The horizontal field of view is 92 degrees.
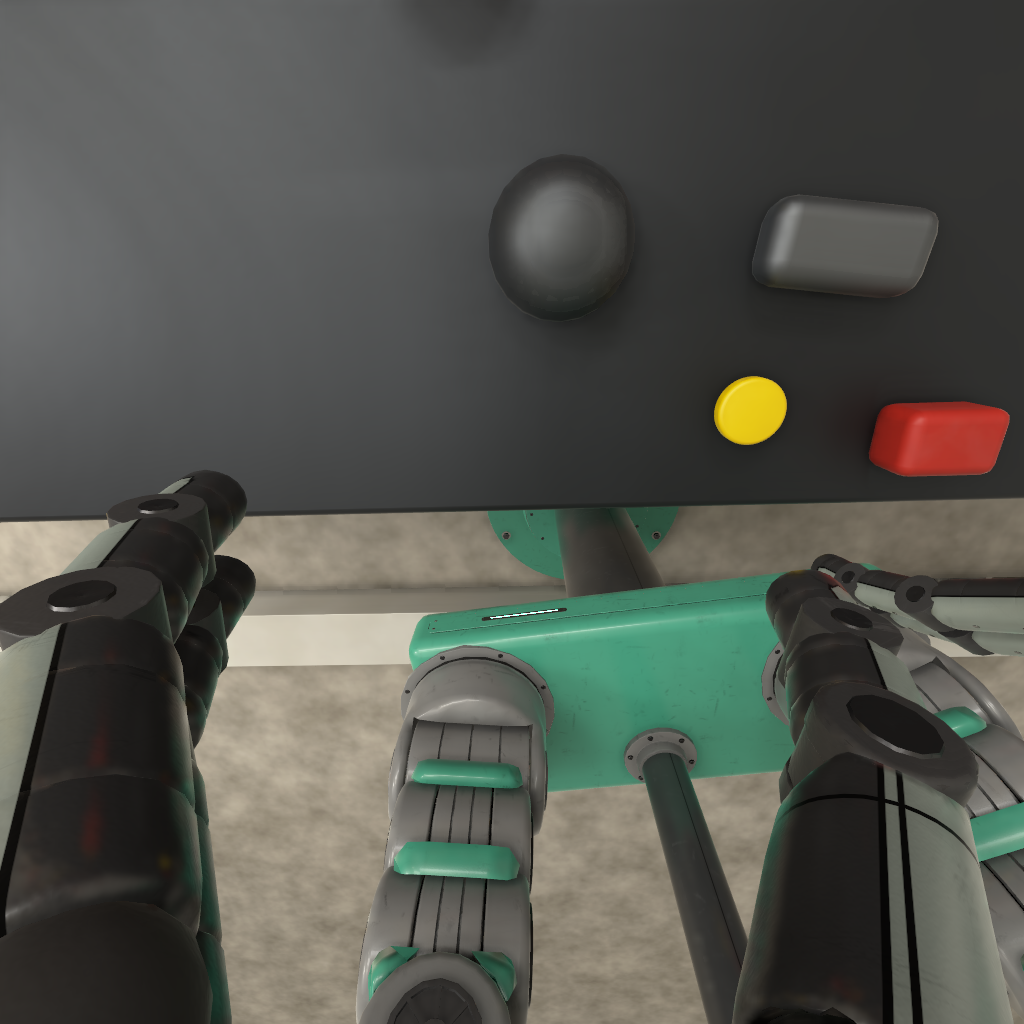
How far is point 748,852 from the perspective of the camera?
76.82 inches

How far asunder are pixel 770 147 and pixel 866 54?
0.083m

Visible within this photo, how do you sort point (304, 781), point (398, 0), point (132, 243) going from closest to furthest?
1. point (398, 0)
2. point (132, 243)
3. point (304, 781)

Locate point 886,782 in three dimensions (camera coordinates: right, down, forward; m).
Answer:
(0.048, 0.034, 0.063)

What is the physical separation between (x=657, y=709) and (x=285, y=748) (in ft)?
5.523

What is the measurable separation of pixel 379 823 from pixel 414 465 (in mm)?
1959

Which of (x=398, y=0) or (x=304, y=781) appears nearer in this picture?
(x=398, y=0)

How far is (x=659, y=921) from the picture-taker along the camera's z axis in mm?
2126

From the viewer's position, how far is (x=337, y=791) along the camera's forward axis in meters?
1.873

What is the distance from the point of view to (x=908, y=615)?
0.210 meters

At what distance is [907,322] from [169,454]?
0.709 m

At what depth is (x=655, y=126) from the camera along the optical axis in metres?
0.390

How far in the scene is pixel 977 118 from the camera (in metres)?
0.384

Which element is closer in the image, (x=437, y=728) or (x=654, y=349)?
(x=654, y=349)

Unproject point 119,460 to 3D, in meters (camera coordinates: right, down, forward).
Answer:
(-0.400, -0.052, 0.504)

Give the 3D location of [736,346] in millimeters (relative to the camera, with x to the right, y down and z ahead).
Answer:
(204, -151, 450)

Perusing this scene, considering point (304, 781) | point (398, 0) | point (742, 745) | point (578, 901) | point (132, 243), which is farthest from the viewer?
point (578, 901)

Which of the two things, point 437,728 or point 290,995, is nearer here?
point 437,728

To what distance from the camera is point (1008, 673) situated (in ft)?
5.269

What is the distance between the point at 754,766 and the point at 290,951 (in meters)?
2.704

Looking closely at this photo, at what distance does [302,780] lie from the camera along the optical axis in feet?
6.088

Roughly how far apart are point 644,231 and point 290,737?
1.940 meters

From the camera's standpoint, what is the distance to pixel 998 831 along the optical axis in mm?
355
